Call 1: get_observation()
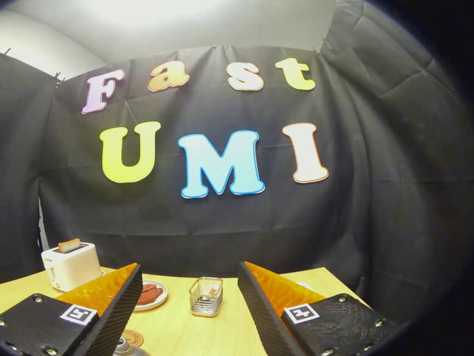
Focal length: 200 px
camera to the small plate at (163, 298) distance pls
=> approx. 425 millimeters
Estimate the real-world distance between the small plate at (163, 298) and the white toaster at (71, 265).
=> approx. 315 millimeters
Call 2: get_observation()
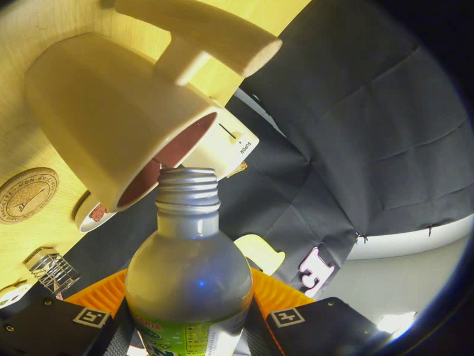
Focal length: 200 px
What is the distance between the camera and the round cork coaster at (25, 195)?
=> approx. 113 millimeters
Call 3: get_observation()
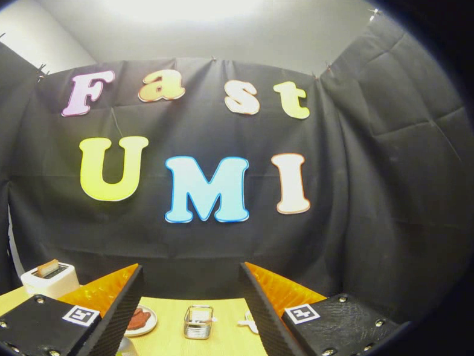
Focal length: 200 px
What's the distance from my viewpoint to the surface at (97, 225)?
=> approx. 622 millimeters
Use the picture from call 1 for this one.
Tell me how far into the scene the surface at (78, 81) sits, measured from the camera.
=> approx. 813 millimeters
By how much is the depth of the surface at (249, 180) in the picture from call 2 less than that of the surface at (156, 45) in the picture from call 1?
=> 668 millimeters
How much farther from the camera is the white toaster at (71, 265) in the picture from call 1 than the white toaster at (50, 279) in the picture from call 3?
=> 94 millimeters
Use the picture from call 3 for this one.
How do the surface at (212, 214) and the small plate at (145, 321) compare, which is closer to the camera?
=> the small plate at (145, 321)
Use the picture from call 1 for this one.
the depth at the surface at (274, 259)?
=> approx. 747 millimeters
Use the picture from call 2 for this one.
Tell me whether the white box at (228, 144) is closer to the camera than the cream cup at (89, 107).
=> no
